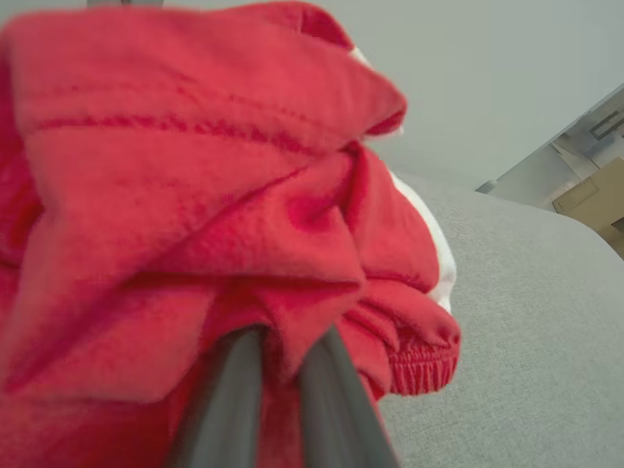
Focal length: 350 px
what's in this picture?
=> A crumpled red garment with some white trim, close to the camera at the gripper's tips, with a plain grey surface behind it and a brown box-like object at the right edge.
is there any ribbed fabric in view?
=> Yes, there's a ribbed cuff or band near the middle of the image.
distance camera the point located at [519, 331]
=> The camera is 31.5cm from the point located at [519, 331].
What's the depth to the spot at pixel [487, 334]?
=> 28.6cm or so.
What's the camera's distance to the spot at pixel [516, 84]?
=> Its depth is about 73.7cm.
